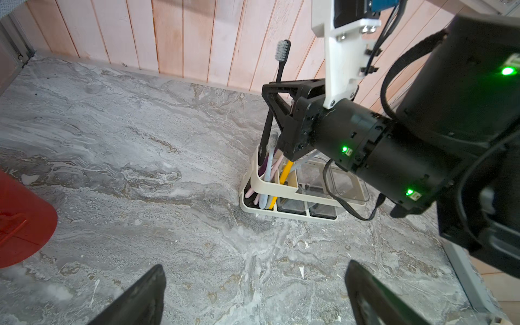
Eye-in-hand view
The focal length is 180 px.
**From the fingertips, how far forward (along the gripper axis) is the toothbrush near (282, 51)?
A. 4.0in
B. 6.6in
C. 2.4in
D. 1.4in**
B

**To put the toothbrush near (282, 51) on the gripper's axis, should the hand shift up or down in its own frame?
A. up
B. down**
A

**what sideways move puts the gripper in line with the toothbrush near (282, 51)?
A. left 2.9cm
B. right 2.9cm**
B

